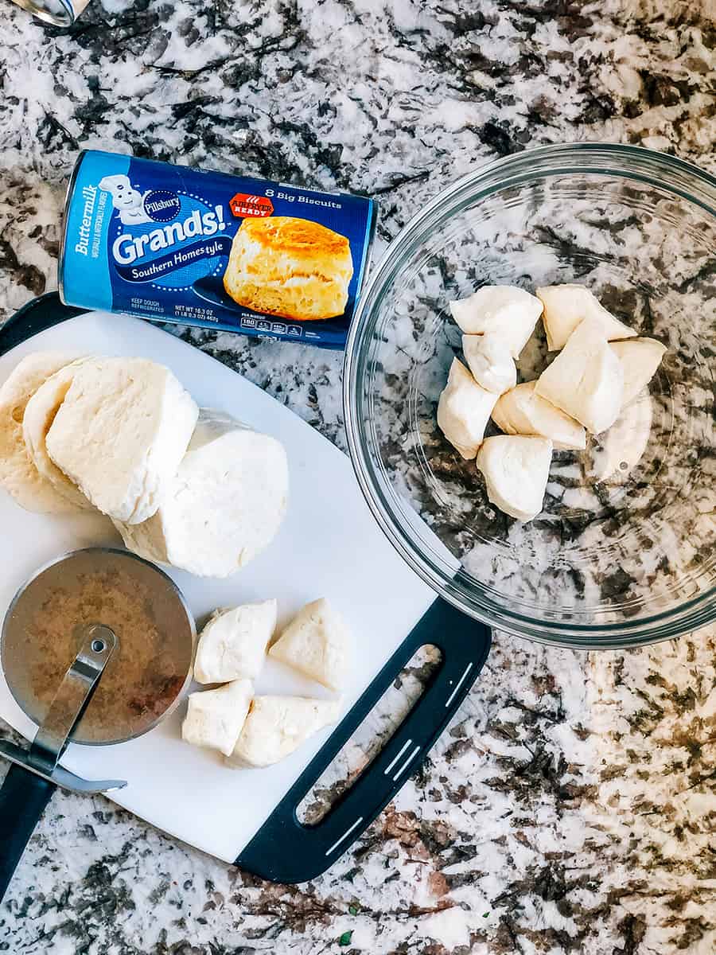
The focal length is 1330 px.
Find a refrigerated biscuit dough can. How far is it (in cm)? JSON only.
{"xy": [214, 248], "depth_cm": 68.7}
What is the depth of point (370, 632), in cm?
76.0
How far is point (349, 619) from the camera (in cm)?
76.0
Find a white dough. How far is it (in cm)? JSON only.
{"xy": [216, 500], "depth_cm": 70.4}
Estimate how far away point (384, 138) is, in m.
0.75
